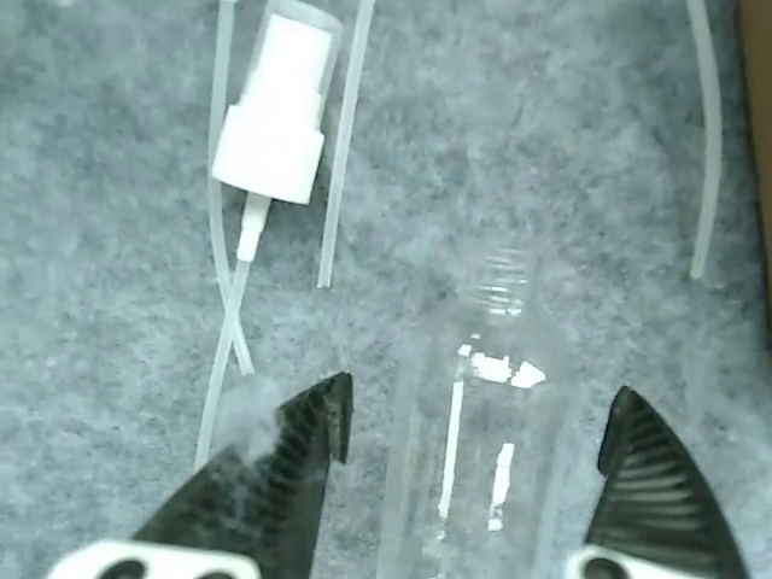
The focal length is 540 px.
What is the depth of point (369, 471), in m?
0.155
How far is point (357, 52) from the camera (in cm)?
13.2
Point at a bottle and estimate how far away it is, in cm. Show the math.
Pixel: (480, 403)
Opposite edges: (394, 408), (561, 425)
Size in pixels = √((561 − 394)² + (425 − 408)²) = 168 px
True size ≈ 4.7 cm
Distance = focal length × true size ÷ size in pixels = 540 × 4.7 ÷ 168 = 15.1 cm
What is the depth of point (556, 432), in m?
0.153
